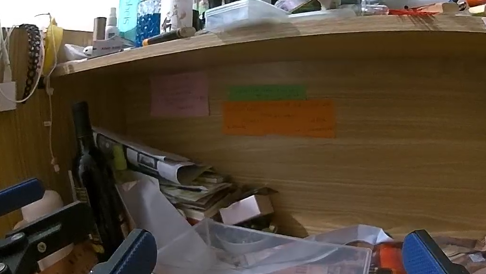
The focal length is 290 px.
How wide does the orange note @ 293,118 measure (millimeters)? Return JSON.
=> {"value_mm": 59}
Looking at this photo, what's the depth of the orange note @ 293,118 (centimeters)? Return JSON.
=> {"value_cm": 49.7}
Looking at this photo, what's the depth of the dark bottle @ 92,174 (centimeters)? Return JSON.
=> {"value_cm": 38.7}
